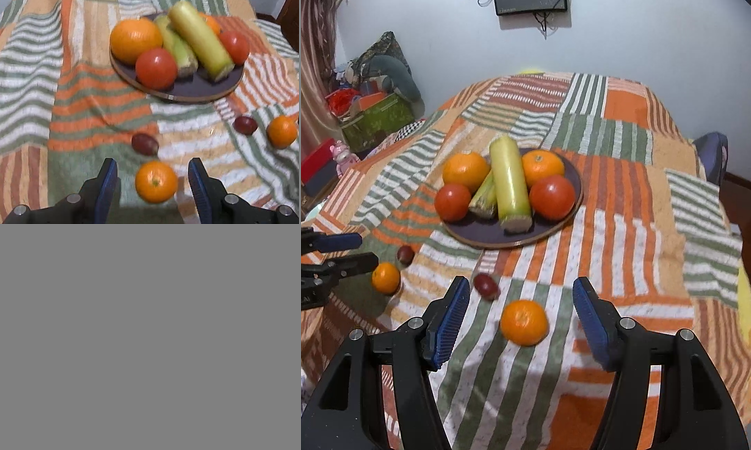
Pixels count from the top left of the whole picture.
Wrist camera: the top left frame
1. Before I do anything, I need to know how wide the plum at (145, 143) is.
1.0 inches.
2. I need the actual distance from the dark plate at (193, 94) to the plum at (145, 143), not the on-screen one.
3.4 inches.
